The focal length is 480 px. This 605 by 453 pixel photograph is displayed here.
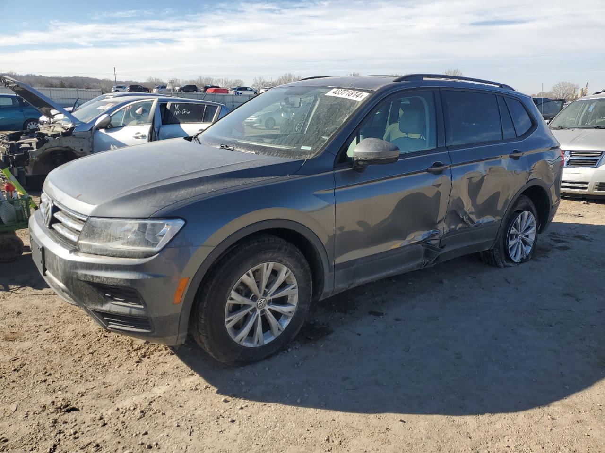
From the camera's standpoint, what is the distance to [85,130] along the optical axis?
8633 mm

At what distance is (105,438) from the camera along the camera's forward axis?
2539 mm

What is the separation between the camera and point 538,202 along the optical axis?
215 inches

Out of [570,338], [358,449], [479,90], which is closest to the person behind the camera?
[358,449]

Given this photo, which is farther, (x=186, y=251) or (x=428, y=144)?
(x=428, y=144)

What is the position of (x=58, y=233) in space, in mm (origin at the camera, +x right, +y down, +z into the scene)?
(-1584, 44, 3143)

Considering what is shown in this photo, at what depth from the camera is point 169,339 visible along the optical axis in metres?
2.88

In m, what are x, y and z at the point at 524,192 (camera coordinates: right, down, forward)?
(2.39, -0.36, 5.22)

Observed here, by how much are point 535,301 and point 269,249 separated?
2.78 meters

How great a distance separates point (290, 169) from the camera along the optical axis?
3.31 meters

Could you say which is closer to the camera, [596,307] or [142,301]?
[142,301]

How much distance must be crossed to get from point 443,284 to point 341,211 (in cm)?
189

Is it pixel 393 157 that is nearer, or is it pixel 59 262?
pixel 59 262

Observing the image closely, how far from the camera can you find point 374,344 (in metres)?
3.61

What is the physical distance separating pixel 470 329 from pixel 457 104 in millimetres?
2017

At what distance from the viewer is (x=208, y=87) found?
45938mm

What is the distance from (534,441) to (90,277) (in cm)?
263

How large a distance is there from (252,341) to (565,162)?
25.8 ft

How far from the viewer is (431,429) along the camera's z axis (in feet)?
8.92

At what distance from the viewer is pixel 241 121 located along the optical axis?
14.2ft

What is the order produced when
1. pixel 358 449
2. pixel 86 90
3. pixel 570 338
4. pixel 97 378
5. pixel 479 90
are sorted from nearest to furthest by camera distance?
pixel 358 449 < pixel 97 378 < pixel 570 338 < pixel 479 90 < pixel 86 90

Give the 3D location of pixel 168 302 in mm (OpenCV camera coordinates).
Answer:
(-768, 433, 2766)

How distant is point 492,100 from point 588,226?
3471 mm
